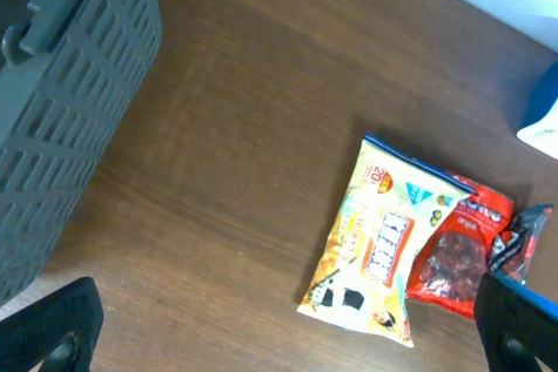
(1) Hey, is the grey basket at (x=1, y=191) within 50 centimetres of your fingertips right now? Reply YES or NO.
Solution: YES
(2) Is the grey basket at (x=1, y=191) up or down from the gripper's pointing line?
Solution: down
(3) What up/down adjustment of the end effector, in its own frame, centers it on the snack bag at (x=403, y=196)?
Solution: down by 15.4 centimetres
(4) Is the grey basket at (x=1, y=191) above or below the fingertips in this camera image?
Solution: above
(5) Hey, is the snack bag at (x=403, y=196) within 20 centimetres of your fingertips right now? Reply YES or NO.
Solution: NO
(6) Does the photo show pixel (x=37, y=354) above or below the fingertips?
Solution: below
